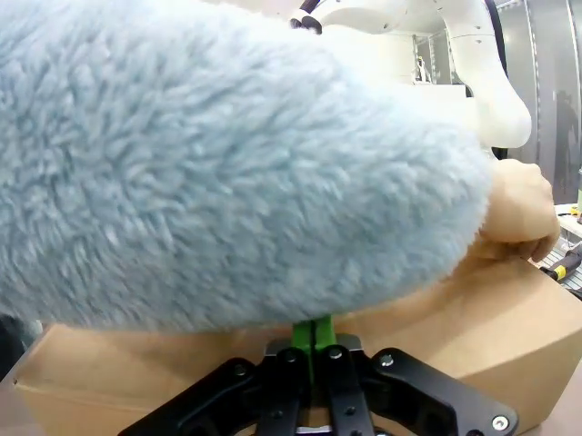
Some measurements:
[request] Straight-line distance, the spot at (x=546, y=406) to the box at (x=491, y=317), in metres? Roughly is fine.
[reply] 0.09 m
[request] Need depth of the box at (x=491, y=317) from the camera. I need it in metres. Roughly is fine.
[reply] 0.16 m
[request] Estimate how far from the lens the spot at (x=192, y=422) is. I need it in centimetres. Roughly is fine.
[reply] 7 cm
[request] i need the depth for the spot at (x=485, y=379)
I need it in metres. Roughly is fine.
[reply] 0.13 m
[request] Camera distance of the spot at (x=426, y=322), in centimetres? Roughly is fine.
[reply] 17 cm
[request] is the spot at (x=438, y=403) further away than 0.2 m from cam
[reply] no
